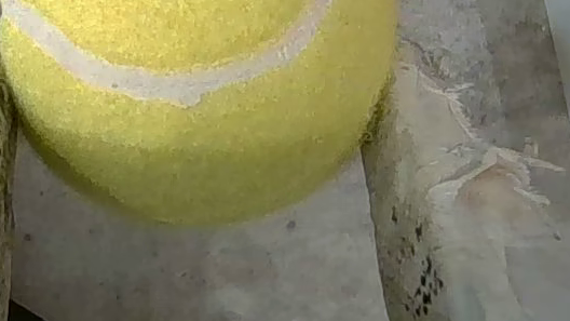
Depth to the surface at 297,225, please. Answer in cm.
~56.8 centimeters
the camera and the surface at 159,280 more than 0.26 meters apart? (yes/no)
Yes
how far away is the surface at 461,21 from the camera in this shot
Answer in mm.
~536 millimeters
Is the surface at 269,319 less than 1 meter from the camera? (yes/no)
Yes
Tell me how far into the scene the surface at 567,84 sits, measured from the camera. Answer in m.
~0.556 meters
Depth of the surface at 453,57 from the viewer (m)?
~0.544 meters
